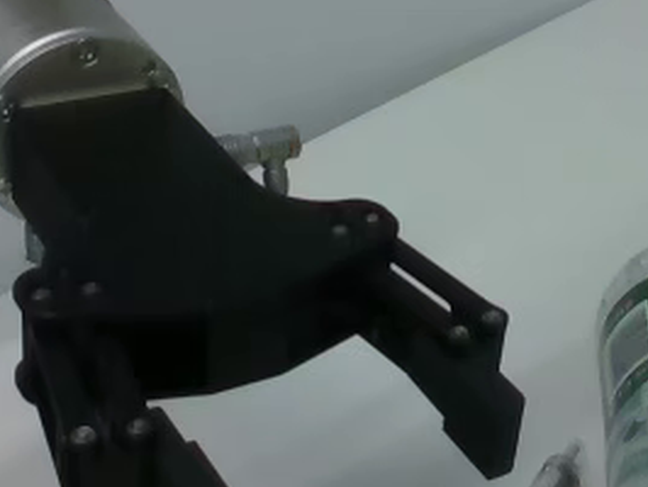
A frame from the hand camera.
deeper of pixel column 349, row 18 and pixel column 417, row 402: pixel column 349, row 18
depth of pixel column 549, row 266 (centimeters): 59.8
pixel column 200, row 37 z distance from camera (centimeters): 86.3
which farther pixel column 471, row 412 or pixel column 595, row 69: pixel column 595, row 69
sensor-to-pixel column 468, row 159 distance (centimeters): 74.7
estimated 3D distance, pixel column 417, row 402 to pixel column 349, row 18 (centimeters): 38.6
